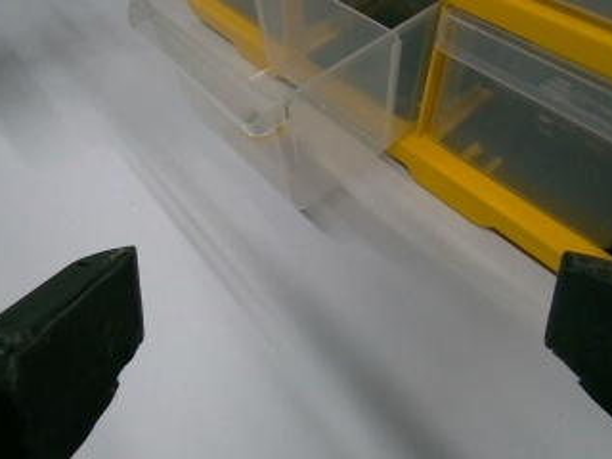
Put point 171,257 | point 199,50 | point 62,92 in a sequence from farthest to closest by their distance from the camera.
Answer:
point 62,92, point 171,257, point 199,50

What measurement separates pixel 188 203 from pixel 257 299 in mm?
83

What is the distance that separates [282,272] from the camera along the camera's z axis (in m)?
0.235

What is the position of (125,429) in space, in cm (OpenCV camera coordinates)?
(-8.7, 9.6, 19.8)

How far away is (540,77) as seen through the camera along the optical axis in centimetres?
16.3

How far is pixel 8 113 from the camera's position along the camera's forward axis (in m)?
0.331

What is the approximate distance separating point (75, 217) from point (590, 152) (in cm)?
28.8

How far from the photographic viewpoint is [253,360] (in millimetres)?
211

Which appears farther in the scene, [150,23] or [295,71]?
[295,71]

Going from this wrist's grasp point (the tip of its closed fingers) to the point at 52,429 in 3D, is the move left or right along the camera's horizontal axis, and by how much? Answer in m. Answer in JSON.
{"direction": "left", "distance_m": 0.046}

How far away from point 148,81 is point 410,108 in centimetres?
22.4

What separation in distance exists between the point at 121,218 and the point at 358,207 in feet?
0.496

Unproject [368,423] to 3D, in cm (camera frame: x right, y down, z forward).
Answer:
(2.9, 8.9, 19.1)

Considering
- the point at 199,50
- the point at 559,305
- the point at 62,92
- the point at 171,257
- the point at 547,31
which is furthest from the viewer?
the point at 62,92

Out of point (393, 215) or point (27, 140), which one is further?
point (27, 140)

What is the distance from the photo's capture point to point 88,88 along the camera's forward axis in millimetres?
340

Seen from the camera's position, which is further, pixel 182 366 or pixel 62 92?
pixel 62 92

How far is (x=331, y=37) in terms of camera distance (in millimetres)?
222

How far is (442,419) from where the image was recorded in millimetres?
190

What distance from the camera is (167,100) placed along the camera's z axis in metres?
0.324

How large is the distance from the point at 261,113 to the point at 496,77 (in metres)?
0.101

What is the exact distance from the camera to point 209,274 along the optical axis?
0.781 feet

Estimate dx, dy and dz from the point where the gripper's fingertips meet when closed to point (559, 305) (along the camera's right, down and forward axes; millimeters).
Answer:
(41, 8, -33)

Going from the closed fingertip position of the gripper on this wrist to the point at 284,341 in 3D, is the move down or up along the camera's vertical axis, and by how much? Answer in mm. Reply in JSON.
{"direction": "down", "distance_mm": 51}

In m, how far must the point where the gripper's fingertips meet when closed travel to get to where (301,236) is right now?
0.135

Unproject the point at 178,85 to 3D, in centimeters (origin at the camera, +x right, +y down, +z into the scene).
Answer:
(-10.3, -11.6, 33.3)

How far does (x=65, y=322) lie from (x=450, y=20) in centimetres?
18.7
